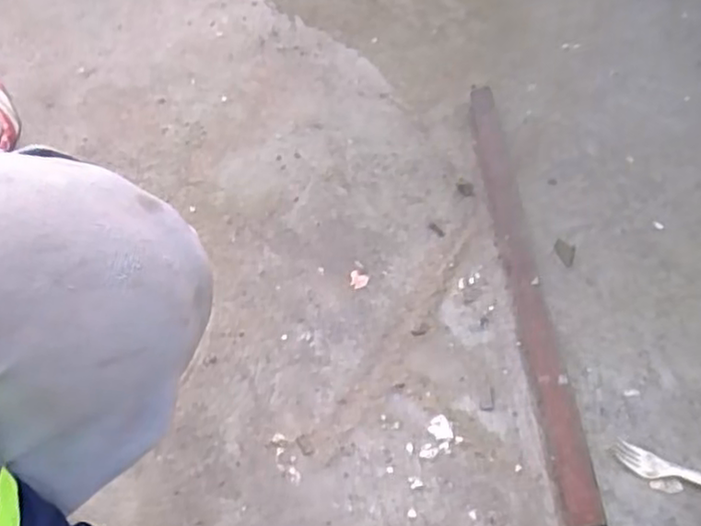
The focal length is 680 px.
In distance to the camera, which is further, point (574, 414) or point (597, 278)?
point (597, 278)

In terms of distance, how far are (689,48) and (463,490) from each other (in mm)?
773

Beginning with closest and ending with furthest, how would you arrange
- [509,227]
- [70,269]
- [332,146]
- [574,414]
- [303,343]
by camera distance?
[70,269]
[574,414]
[303,343]
[509,227]
[332,146]

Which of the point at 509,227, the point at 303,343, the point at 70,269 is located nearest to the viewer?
the point at 70,269

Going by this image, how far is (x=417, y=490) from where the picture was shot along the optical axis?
2.044ft

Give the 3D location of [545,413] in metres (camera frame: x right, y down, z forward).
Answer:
(0.185, 0.142, 0.661)

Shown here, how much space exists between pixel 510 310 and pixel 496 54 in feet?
1.474

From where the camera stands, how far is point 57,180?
0.836ft

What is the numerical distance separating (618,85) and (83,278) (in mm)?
915

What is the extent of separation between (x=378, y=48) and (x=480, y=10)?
18.3cm

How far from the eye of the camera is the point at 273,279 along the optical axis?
0.747 m

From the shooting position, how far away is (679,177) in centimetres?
87.5

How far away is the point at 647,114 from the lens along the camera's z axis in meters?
0.941

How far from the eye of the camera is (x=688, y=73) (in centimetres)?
98.7

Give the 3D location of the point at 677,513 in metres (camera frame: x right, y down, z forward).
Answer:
(0.288, 0.220, 0.622)

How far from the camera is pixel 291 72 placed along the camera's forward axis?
946 mm

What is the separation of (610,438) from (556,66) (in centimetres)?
56.3

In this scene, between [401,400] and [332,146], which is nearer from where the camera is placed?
[401,400]

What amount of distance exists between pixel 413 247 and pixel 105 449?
1.790ft

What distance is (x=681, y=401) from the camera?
0.689 m

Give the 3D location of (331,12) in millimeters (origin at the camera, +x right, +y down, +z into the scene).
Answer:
(-31, -403, 1075)

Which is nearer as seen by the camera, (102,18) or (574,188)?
(574,188)

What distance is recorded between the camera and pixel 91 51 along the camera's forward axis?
92.9 centimetres
